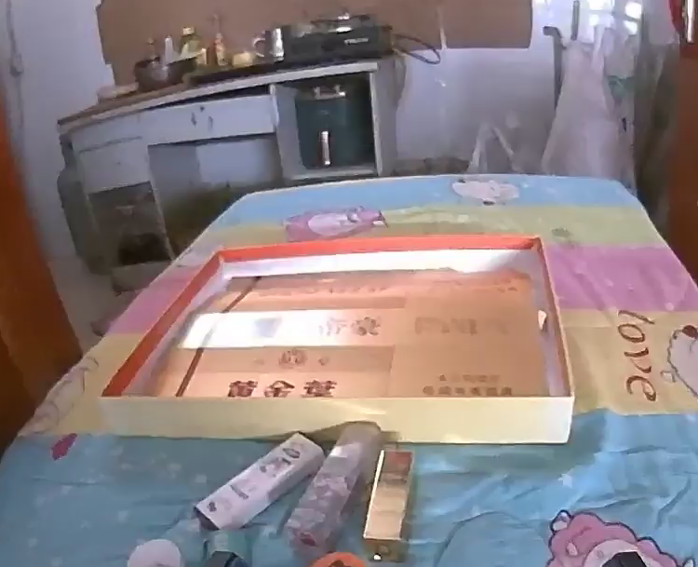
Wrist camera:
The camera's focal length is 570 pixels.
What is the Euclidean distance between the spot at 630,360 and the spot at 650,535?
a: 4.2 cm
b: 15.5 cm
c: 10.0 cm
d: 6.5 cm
b
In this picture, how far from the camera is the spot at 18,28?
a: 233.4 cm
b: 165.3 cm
a
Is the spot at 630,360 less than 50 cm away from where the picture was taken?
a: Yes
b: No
a
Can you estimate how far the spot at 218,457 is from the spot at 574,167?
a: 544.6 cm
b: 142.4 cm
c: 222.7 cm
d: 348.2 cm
b
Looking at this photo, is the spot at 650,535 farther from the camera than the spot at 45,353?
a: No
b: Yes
a
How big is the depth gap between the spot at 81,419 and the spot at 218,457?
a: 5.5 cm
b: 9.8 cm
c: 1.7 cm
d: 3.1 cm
a
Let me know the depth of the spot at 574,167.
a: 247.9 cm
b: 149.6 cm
b
